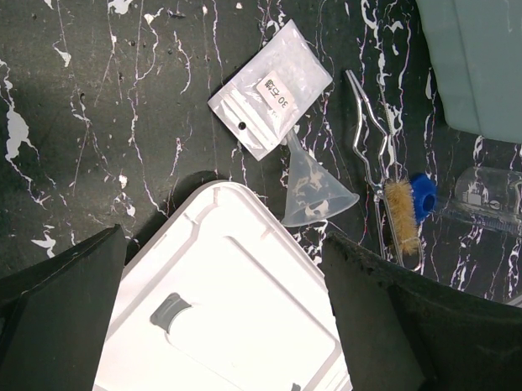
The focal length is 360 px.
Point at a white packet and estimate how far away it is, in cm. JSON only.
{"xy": [276, 86], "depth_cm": 26.8}
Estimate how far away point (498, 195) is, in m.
0.403
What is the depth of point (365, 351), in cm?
10.3
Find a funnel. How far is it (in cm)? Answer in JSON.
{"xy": [320, 198], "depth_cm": 32.2}
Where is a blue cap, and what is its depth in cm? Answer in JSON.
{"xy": [422, 185], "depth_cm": 38.5}
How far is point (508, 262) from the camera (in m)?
0.533
